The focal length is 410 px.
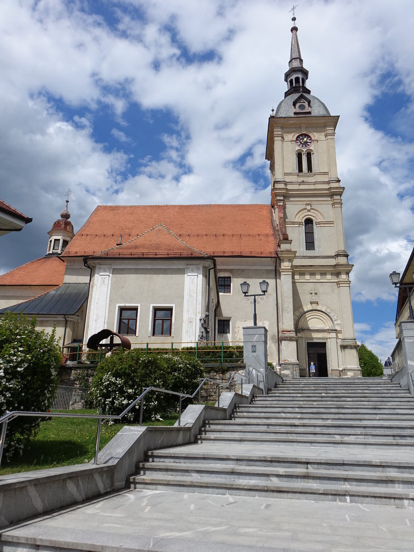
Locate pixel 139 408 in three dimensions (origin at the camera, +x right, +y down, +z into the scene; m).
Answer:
(-1.95, 3.84, 11.84)

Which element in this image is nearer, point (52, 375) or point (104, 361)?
point (52, 375)

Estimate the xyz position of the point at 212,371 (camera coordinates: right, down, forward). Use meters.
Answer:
(0.26, 4.36, 18.59)

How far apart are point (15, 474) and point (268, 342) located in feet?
83.5

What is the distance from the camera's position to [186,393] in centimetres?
1426

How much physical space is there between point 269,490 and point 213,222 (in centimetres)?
2965

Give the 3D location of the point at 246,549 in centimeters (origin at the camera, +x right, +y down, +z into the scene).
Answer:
(39, 266, 398)

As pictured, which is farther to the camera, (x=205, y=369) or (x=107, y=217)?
(x=107, y=217)

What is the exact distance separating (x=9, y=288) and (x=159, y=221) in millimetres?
13131

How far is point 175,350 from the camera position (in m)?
19.3

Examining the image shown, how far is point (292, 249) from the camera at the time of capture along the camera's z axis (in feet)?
109

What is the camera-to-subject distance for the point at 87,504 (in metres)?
5.56

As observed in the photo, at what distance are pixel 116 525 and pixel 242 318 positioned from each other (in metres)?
25.7

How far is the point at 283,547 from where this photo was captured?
4.05 meters

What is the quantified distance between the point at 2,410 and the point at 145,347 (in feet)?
43.3

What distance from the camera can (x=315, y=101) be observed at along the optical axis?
39062 millimetres

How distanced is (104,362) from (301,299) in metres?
21.8

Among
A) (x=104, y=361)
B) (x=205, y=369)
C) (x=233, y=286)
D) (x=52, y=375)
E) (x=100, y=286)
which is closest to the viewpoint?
(x=52, y=375)

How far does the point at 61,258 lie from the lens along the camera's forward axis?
30078mm

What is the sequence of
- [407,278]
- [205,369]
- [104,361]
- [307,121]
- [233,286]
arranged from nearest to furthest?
1. [104,361]
2. [205,369]
3. [407,278]
4. [233,286]
5. [307,121]

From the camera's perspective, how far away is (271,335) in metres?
29.6

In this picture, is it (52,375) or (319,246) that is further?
(319,246)

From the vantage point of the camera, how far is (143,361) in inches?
498
